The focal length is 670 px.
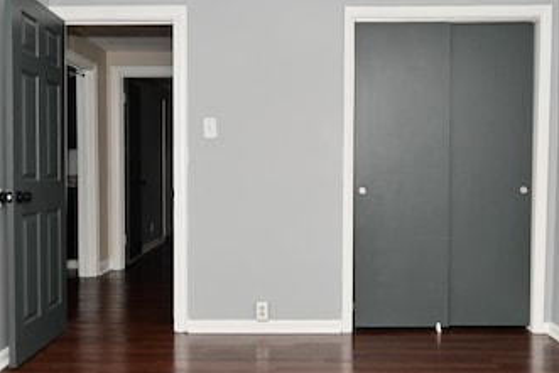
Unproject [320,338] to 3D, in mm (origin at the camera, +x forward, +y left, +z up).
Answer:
(4196, -256, -956)

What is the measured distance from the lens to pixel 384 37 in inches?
171

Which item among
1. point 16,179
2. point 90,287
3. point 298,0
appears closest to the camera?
point 16,179

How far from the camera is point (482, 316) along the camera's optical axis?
4423mm

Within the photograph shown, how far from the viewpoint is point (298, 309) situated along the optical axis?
4323 millimetres

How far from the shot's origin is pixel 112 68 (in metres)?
6.87

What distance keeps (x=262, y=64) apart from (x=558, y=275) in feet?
7.53

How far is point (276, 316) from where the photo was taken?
4317 millimetres

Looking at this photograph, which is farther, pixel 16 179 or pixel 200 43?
pixel 200 43

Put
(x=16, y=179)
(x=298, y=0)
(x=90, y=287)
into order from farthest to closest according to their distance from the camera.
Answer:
(x=90, y=287) > (x=298, y=0) > (x=16, y=179)

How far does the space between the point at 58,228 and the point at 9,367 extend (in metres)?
0.89

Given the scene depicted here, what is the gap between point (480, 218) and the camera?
439 cm

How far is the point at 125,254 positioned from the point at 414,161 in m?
3.86

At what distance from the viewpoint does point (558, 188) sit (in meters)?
4.21

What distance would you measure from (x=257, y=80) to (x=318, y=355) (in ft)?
5.71

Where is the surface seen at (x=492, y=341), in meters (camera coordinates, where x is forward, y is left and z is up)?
(4.12, -1.32, -0.96)

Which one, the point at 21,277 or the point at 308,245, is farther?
the point at 308,245

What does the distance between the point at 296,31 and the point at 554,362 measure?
8.15ft

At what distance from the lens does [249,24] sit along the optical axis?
14.0 ft

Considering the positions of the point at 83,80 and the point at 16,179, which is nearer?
the point at 16,179

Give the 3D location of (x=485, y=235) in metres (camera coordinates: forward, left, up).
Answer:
(4.39, -1.36, -0.32)

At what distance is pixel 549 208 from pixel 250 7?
7.54 feet

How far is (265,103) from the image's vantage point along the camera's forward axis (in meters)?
4.28
